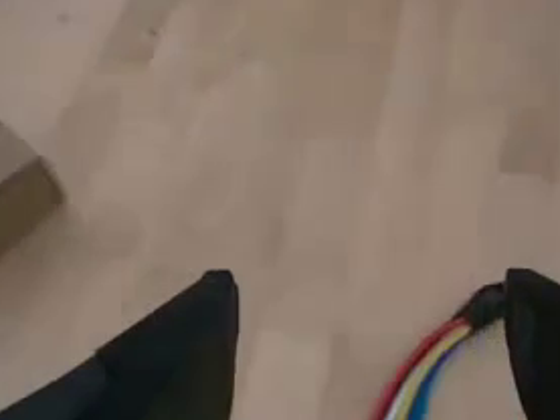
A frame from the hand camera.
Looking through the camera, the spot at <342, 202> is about 16.6 in away.
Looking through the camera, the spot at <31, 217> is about 15.9 in away.
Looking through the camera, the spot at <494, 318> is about 14.9 in away.
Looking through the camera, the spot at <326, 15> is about 19.9 in away.
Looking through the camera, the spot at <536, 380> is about 3.7 in away.
